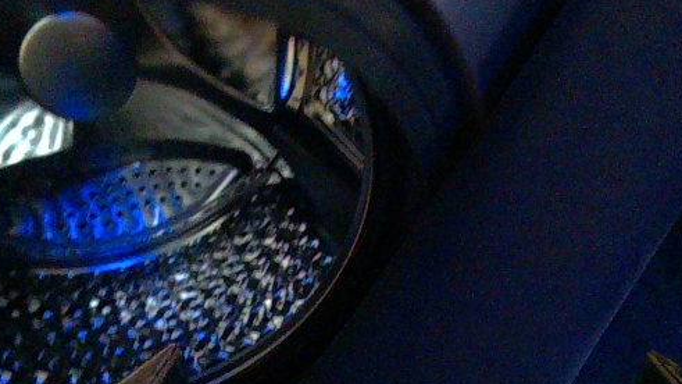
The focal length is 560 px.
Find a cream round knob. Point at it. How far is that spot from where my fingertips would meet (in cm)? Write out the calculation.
Where the fingertips would meet: at (411, 365), depth ~ 10.2 cm
Cream round knob: at (75, 61), depth ~ 55.1 cm
Forward = object depth - fingertip depth = 55.1 - 10.2 = 44.9 cm
Right of the fingertips ~ -29.0 cm
Down from the fingertips ~ -22.1 cm
Total distance = sqrt(forward**2 + right**2 + down**2) = sqrt(44.9**2 + (-29.0)**2 + (-22.1)**2) = 57.8 cm
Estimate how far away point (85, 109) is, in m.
0.579
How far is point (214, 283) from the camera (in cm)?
67.0
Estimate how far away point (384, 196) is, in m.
0.418
